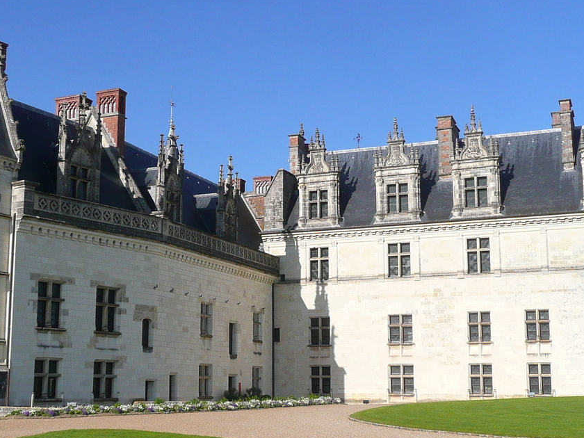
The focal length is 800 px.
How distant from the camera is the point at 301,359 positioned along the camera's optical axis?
118ft

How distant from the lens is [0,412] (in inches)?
845

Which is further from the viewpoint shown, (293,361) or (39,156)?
(293,361)

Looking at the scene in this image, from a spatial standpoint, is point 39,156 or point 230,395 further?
point 230,395

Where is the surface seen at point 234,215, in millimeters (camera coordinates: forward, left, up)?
(33850, 2447, 127)

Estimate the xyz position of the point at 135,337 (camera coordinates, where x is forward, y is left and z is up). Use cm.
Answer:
(2580, 510, -388)

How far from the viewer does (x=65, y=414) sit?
22.0 meters

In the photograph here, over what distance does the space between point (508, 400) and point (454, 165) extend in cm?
1107

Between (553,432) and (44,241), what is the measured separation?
1496 cm

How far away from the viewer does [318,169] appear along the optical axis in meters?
37.1

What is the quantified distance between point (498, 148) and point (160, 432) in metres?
23.3

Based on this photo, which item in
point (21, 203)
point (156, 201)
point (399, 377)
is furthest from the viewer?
point (399, 377)

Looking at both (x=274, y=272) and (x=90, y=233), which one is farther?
(x=274, y=272)

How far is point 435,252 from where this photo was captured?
114 ft

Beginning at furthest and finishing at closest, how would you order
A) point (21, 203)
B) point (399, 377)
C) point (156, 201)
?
point (399, 377), point (156, 201), point (21, 203)

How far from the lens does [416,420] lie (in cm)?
2055

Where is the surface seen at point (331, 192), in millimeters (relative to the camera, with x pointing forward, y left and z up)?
(36740, -1788, 1219)

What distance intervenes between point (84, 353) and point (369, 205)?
1705 centimetres

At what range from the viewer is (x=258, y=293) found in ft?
115

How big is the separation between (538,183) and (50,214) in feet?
68.8

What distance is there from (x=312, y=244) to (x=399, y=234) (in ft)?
13.2

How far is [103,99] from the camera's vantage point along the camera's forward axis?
3028 centimetres

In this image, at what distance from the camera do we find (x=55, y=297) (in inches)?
936
